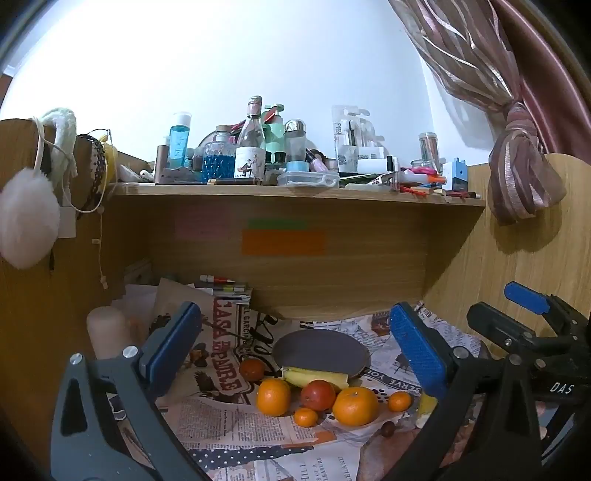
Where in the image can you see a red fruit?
(318,394)

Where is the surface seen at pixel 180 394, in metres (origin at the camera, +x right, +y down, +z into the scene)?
(-0.186, 0.252, 0.269)

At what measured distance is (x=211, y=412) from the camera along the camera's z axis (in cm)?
24.6

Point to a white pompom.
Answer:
(26,226)

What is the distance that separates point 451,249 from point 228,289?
1.821 feet

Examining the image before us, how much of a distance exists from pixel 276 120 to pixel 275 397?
1.674ft

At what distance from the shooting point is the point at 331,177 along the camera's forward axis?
32.5 cm

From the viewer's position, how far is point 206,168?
1.128ft

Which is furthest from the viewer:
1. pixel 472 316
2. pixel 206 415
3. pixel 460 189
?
pixel 460 189

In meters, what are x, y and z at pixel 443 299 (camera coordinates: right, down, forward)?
(0.393, 0.161, 0.496)

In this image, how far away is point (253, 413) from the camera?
0.265 meters

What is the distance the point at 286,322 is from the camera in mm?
535

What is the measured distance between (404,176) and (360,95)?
1.038 feet

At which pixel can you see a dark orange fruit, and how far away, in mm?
(252,369), 344 mm

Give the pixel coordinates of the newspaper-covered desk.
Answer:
[236,437]

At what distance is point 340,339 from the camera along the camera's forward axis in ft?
1.576

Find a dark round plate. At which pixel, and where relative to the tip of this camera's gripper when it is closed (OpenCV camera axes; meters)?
[320, 352], offset (0.054, 0.208, 0.314)

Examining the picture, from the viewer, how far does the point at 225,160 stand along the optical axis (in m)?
0.346

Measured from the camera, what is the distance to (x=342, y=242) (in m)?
0.559

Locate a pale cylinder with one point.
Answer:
(109, 333)

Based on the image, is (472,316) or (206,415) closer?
(472,316)

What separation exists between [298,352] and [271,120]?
503mm

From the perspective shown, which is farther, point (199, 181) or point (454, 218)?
point (454, 218)
